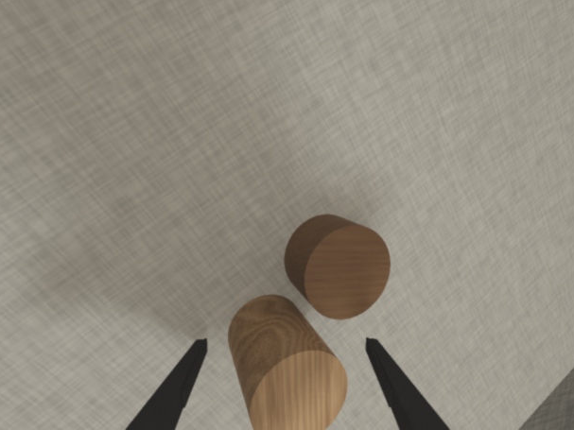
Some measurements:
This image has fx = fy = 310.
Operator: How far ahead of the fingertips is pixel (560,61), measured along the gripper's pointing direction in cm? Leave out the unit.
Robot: 7.8
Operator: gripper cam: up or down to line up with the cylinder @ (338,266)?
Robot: up
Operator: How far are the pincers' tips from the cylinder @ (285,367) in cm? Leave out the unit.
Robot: 3.1
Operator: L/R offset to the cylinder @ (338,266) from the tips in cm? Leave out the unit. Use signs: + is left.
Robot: -2.2
